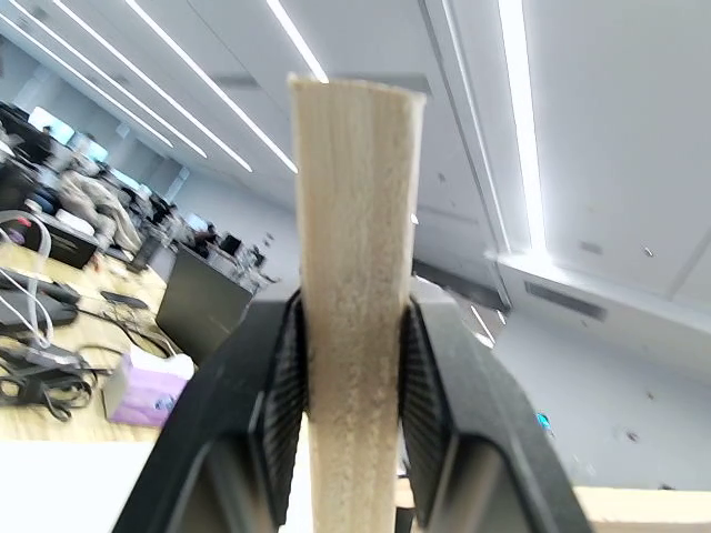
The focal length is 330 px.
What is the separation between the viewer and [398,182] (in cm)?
6.7

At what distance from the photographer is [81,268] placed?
3.556ft

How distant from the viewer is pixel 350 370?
0.077 meters

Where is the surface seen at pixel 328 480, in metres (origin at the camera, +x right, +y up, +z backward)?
(-0.007, -0.054, -0.089)

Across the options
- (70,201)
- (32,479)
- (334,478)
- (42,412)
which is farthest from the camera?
(70,201)

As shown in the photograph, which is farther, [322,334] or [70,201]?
[70,201]

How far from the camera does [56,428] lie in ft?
1.396

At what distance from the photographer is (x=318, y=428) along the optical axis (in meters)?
0.083

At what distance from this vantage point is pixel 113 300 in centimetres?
98.8

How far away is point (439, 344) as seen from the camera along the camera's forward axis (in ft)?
0.213

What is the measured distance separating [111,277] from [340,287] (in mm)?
1432

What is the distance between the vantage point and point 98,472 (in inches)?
15.65

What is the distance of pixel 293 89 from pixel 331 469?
8.8cm

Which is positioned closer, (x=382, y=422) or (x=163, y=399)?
(x=382, y=422)

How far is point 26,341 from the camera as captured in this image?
530mm

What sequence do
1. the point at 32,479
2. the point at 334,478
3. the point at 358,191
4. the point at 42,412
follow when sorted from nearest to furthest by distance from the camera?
the point at 358,191
the point at 334,478
the point at 32,479
the point at 42,412

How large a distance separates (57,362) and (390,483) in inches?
25.44

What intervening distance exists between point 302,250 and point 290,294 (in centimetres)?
1.4

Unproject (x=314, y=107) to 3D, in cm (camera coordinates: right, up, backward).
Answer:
(-0.7, 3.1, -6.3)

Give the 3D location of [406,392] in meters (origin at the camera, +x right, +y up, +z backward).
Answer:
(0.012, -0.027, -0.076)

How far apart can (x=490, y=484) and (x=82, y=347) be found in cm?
81.4

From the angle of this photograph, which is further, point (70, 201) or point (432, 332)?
point (70, 201)

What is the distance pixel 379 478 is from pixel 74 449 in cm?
50.3
